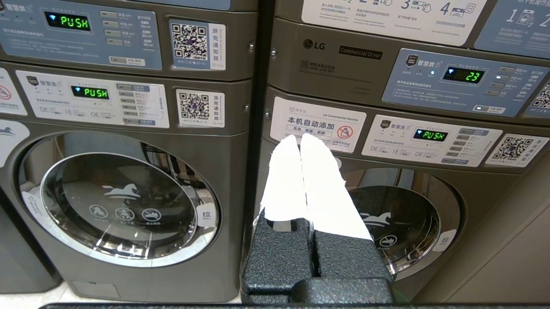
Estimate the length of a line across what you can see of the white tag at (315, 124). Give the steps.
Physical size ≈ 18.9 cm
Edge pixels: (272, 117), (360, 133)
Size in the image = √((360 − 272)² + (133 − 117)²) = 89 px
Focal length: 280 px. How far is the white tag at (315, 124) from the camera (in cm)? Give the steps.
Distance from the camera = focal length × physical size ÷ size in the image = 280 × 18.9 ÷ 89 = 59.5 cm
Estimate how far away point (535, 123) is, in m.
0.58
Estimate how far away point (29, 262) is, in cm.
98.8
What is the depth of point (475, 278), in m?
0.94
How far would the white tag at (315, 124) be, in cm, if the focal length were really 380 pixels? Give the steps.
Distance from the camera = focal length × physical size ÷ size in the image = 380 × 18.9 ÷ 89 = 80.7 cm
